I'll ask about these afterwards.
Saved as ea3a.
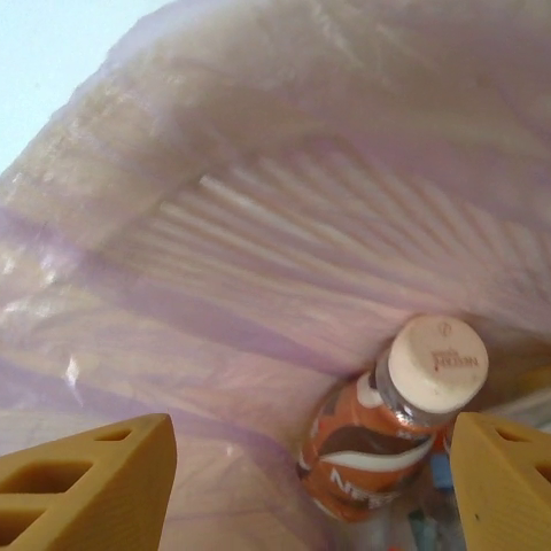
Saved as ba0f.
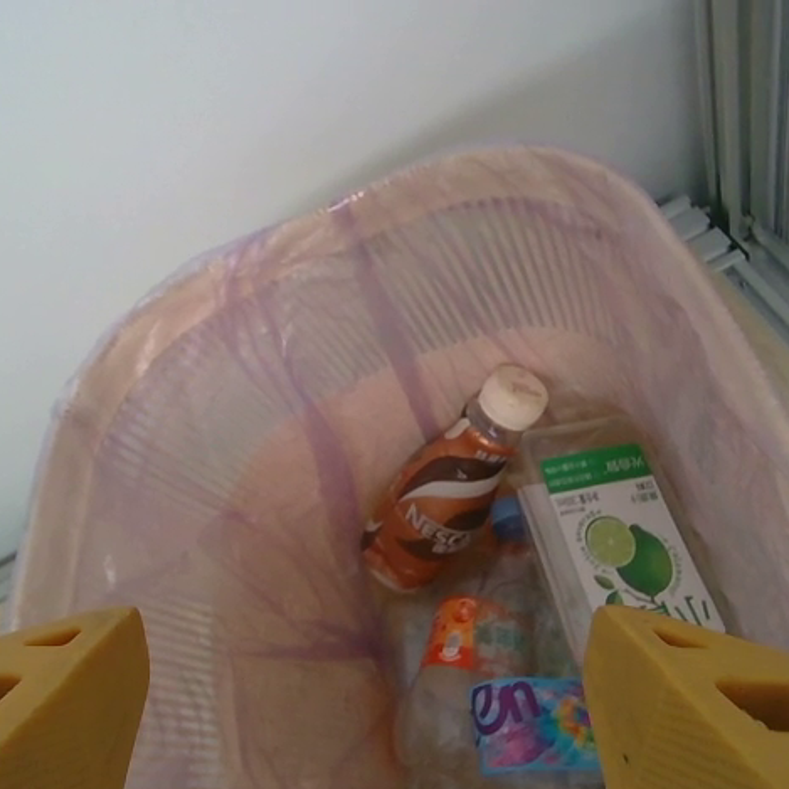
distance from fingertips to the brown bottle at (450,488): 27.0 cm.
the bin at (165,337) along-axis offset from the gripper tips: 20.3 cm.
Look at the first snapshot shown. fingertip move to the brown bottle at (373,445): Right: 2.5 cm; down: 7.7 cm; forward: 6.7 cm.
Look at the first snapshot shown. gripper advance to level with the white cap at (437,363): 5.6 cm.
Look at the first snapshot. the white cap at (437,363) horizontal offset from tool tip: Right: 4.2 cm.
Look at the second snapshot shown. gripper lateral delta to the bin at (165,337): Left: 8.9 cm.
